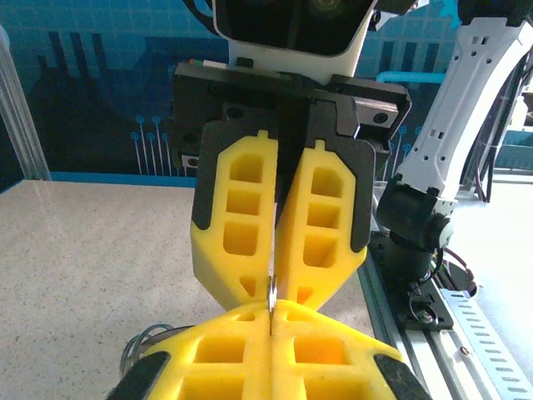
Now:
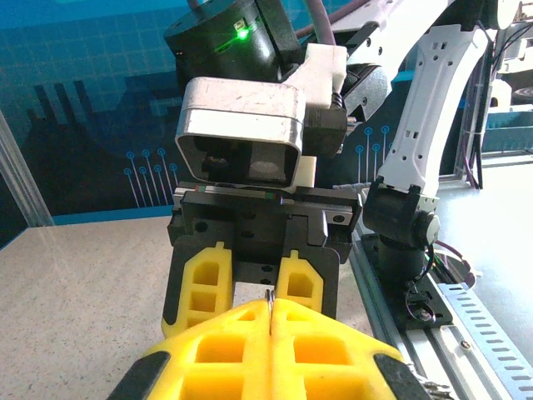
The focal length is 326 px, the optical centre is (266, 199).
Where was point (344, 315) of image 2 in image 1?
[344, 307]
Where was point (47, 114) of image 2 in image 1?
[58, 64]
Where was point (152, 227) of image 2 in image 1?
[154, 195]
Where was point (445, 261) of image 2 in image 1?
[448, 268]
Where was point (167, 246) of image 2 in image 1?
[168, 217]
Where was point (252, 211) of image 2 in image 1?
moved
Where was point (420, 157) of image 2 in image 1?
[442, 158]
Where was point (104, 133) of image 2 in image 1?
[116, 93]
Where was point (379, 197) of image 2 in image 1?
[395, 194]
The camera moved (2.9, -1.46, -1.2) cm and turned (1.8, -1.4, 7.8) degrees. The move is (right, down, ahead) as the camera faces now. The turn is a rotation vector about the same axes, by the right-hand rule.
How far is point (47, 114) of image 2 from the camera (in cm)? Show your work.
Same point in image 1: (58, 64)
Lens distortion: small
With the camera's turn undone = (58, 64) rotated by (-1.8, 1.4, -7.8) degrees = (56, 106)
Shift in x = 56 - 47 = 9 px, too small to triangulate
Depth by eye: about 69.5 cm
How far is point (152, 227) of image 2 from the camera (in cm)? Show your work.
Same point in image 1: (154, 195)
Lens distortion: small
With the camera's turn undone = (154, 195) rotated by (-1.8, 1.4, -7.8) degrees = (164, 220)
Shift in x = 164 - 152 = 12 px
Pixels from centre = 164 - 266 = -102 px
Depth = (focal length * move right - pixels from centre * move ahead) / shift = (326 * 2.9 - (-102) * (-1.2)) / 12 = (945.4 - 122.4) / 12 = 823 / 12 = 68.6 cm
